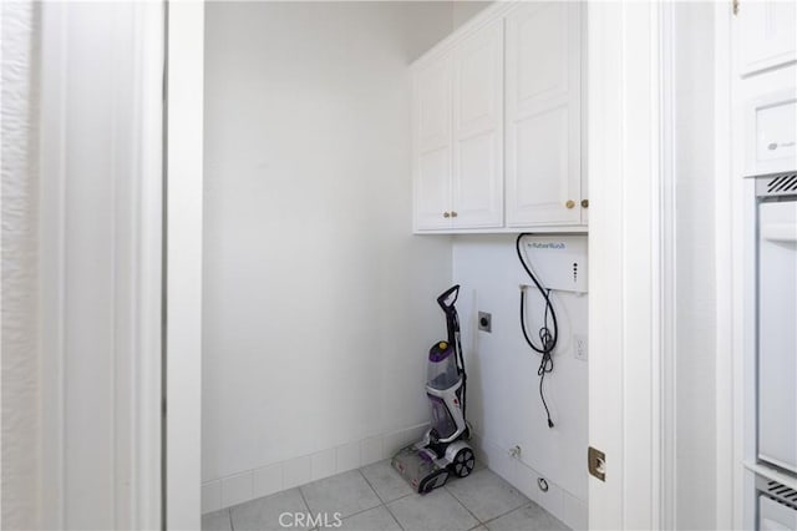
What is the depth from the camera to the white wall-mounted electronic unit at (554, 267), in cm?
181.2
